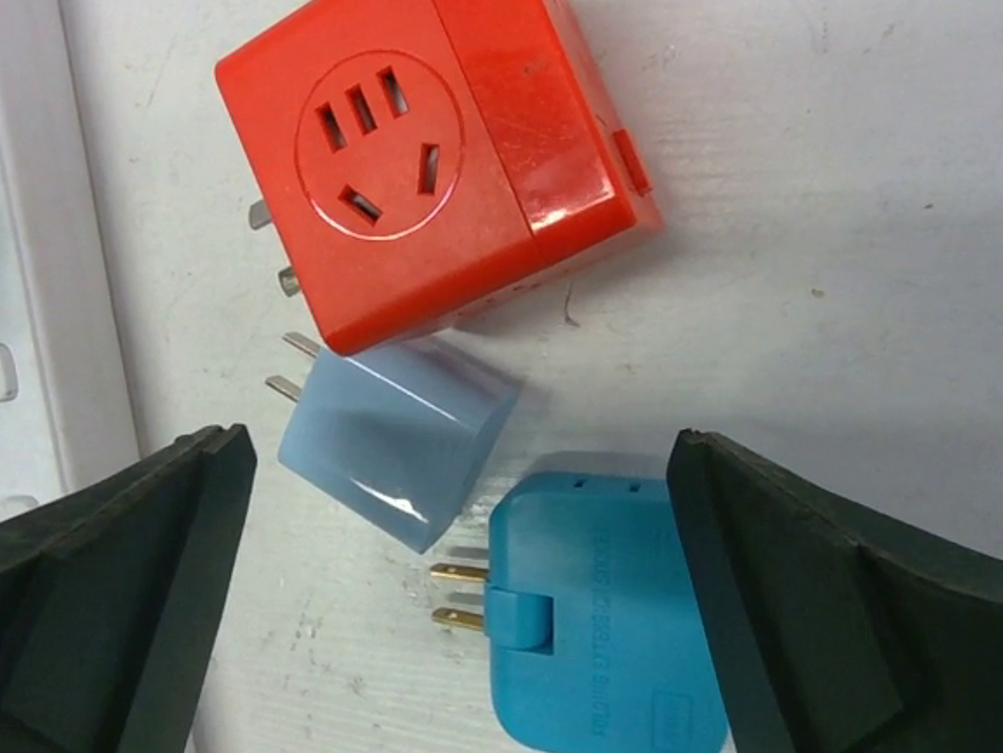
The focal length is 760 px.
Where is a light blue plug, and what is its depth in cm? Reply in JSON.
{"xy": [400, 439], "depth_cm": 16.8}
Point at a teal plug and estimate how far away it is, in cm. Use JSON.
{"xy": [602, 632], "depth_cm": 16.9}
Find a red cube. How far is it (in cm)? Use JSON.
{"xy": [438, 143], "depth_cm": 12.3}
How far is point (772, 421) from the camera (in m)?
0.168
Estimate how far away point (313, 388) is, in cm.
17.4
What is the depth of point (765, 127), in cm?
16.1
